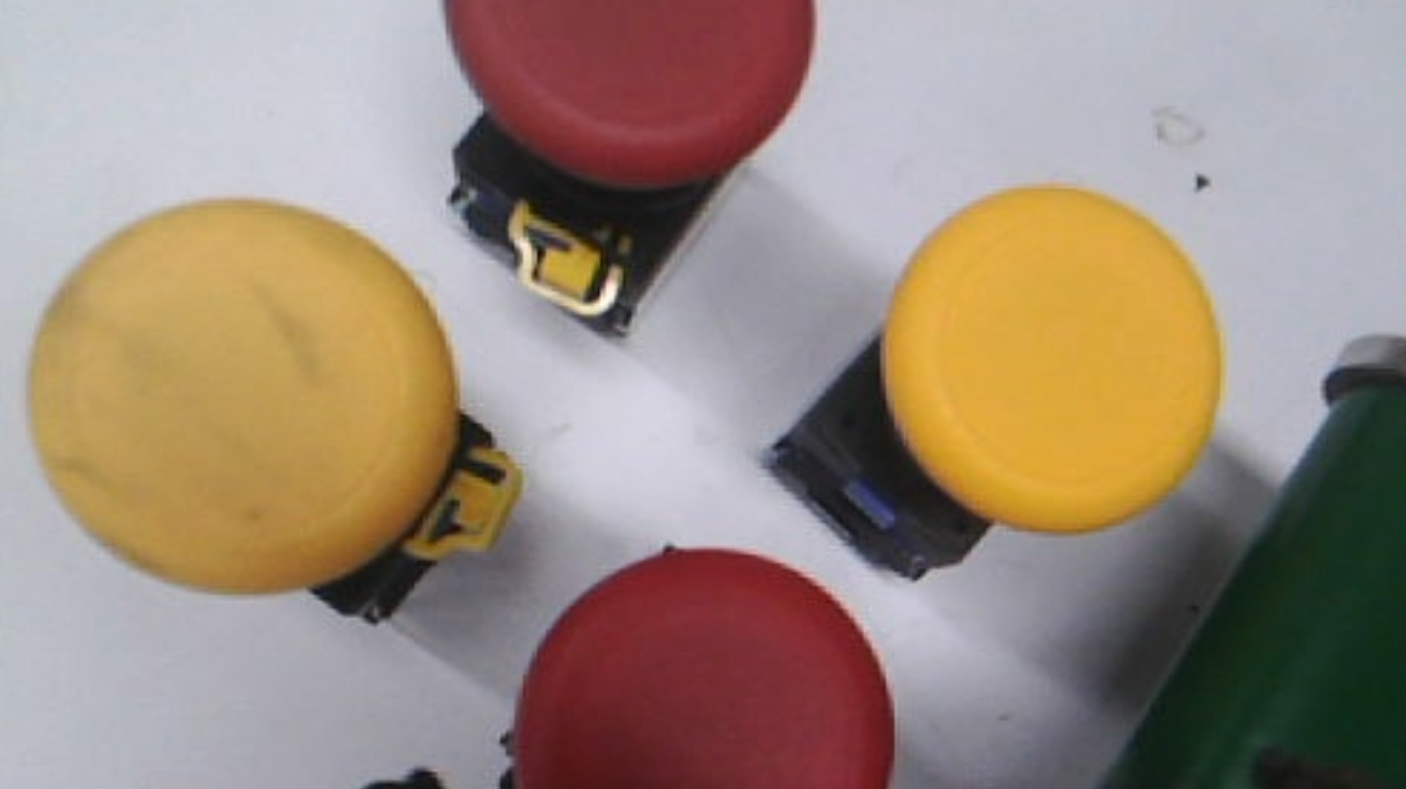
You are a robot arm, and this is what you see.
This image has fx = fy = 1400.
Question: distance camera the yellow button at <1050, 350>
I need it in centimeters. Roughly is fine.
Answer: approx. 15 cm

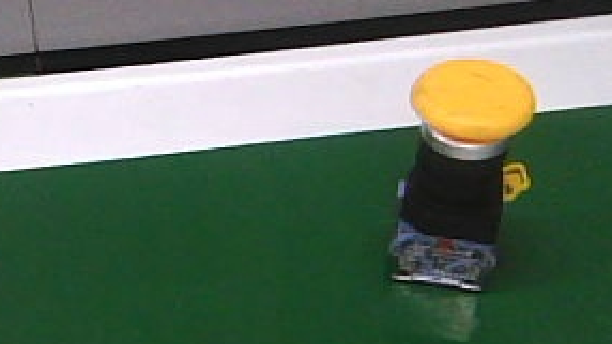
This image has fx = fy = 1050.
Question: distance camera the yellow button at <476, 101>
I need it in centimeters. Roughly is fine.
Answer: approx. 33 cm

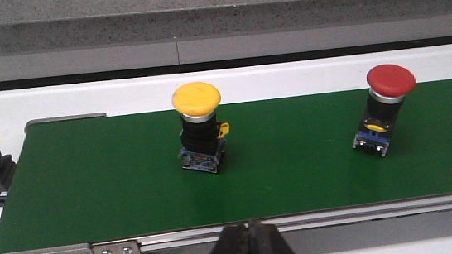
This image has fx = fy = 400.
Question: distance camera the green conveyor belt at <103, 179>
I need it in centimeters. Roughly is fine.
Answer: approx. 36 cm

